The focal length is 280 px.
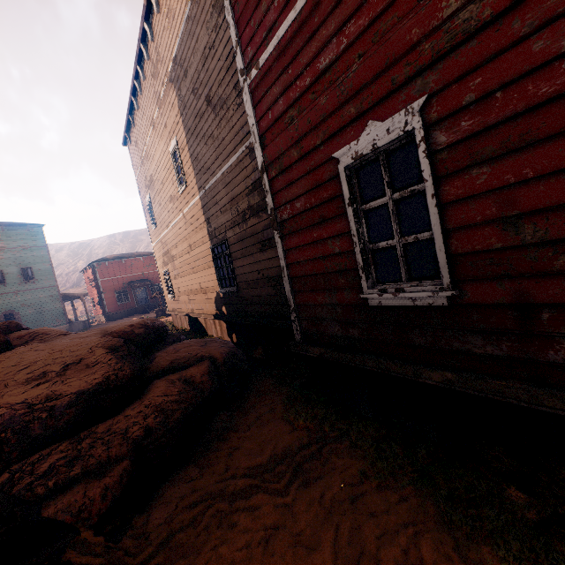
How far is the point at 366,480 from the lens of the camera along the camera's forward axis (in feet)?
9.30

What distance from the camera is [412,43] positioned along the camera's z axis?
2262 millimetres

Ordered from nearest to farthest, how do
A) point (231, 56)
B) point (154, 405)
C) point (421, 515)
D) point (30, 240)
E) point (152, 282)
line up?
1. point (421, 515)
2. point (154, 405)
3. point (231, 56)
4. point (30, 240)
5. point (152, 282)

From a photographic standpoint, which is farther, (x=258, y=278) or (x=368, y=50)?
(x=258, y=278)

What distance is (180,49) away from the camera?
26.2 ft

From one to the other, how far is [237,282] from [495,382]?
662cm

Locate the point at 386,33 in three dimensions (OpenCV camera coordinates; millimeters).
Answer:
(892, -2145, 2430)

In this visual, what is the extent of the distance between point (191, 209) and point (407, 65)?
8806 mm

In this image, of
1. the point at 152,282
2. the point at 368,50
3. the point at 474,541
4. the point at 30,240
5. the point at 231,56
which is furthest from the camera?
the point at 152,282

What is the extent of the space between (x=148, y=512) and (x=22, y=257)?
33018mm

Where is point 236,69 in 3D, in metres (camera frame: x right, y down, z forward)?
(-0.97, -4.48, 5.94)

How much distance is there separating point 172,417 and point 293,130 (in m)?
4.06

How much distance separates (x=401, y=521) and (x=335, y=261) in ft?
8.32

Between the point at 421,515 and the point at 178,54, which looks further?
the point at 178,54

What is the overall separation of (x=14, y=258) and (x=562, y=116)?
35776 mm

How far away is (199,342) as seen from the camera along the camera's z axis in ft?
21.4

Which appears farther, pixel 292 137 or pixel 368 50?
pixel 292 137

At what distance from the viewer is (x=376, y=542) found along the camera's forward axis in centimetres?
222

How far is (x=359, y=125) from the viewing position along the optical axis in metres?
2.82

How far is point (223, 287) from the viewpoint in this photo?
9.33m

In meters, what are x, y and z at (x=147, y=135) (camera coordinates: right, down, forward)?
(-6.01, -6.56, 12.60)

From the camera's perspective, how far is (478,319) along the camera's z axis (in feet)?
7.57

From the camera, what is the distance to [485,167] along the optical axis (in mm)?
2055
